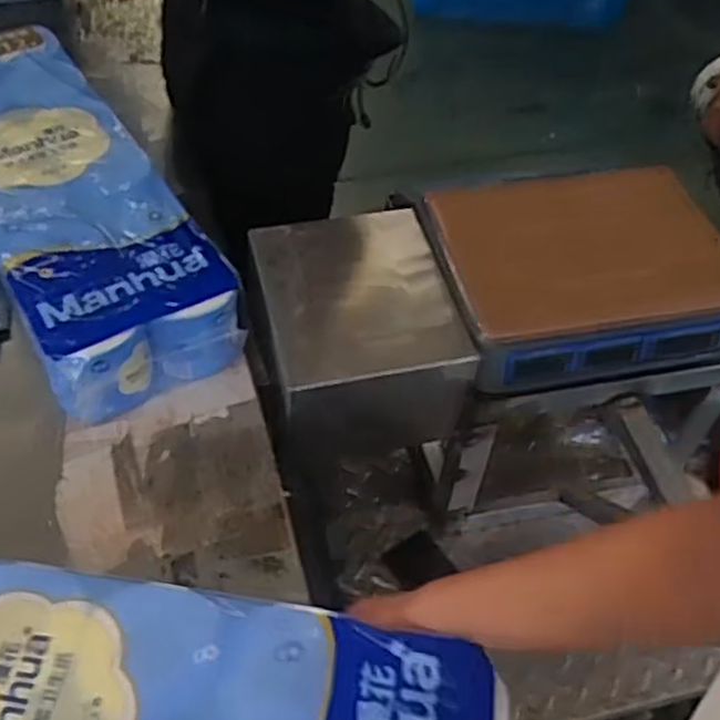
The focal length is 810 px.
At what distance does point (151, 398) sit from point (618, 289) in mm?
518

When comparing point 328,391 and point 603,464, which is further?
point 603,464

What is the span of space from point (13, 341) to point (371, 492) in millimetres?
536

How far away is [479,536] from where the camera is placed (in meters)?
1.14

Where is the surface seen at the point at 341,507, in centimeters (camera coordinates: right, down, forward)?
(-2.6, 20.6, 113.7)

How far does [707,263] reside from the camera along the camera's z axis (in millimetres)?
972

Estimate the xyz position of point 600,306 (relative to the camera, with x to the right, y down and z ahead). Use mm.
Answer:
(259, -58, 891)

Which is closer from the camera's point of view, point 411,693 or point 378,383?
point 411,693

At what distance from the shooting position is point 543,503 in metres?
1.13

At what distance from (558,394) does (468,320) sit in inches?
5.56

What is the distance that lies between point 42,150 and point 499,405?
613mm

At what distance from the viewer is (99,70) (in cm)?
125.6

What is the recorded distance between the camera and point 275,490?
0.81 meters

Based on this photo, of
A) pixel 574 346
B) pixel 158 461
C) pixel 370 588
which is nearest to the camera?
pixel 158 461

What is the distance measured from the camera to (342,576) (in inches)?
42.43

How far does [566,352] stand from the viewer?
0.91 meters

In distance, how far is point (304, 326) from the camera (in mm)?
868

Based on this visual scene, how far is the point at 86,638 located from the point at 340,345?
0.39m

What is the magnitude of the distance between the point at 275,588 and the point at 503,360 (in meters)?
0.34

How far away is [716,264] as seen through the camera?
969mm

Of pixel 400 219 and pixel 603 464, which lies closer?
pixel 400 219

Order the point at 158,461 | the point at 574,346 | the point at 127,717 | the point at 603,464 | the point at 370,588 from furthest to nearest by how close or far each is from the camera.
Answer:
the point at 603,464 > the point at 370,588 > the point at 574,346 > the point at 158,461 > the point at 127,717

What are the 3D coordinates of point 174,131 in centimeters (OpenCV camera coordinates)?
(-26.3, -32.4, 113.6)
